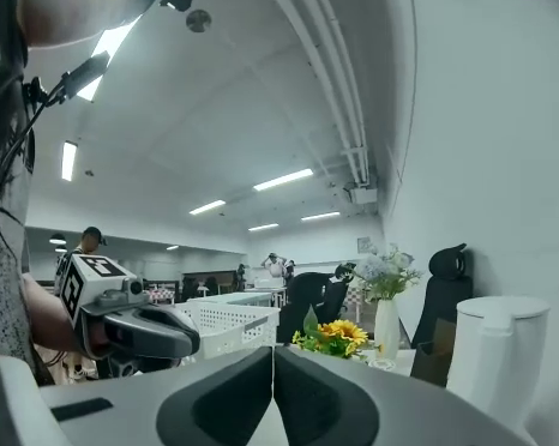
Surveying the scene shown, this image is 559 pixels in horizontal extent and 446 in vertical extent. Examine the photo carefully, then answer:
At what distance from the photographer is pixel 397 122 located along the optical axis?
1.620 meters

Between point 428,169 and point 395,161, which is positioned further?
point 395,161

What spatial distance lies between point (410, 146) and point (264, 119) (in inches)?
96.13

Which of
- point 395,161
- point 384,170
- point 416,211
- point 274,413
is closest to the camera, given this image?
point 274,413

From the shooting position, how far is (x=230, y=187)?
5248 millimetres

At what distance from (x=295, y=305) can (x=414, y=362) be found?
0.582 meters

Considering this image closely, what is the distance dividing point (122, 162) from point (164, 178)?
3.758 feet

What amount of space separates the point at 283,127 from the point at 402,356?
3.616 meters

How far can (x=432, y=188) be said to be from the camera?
1128 millimetres

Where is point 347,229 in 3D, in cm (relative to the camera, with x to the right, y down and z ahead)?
(219.2, 17.5, 572.1)

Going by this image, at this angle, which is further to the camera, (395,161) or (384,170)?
(384,170)

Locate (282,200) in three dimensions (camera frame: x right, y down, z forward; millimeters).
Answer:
(100, -738, 6067)

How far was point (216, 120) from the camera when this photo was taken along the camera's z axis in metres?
2.988

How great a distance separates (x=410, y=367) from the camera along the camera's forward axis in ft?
1.191

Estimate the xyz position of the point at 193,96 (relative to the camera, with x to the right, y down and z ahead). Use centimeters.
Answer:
(-127.9, -200.4, 245.3)

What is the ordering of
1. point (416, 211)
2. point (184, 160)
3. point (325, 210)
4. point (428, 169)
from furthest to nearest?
1. point (325, 210)
2. point (184, 160)
3. point (416, 211)
4. point (428, 169)

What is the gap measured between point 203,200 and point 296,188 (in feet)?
9.974

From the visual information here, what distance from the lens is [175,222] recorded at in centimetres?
529.6

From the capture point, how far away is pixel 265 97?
104.68 inches

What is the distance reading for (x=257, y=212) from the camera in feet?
21.564

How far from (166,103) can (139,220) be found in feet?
11.047

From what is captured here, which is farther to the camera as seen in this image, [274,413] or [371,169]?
[371,169]

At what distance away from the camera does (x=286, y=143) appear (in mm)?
3702
